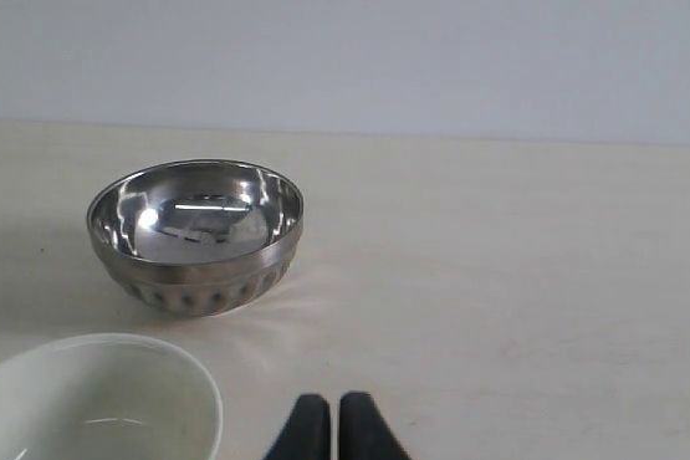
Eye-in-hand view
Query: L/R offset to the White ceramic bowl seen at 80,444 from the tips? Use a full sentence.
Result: The lateral move that lines the hand up with the White ceramic bowl seen at 80,444 is 12.9 cm to the left.
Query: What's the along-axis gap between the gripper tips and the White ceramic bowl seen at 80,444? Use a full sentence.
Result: In the gripper's forward direction, the gap from the tips to the White ceramic bowl seen at 80,444 measures 16.3 cm.
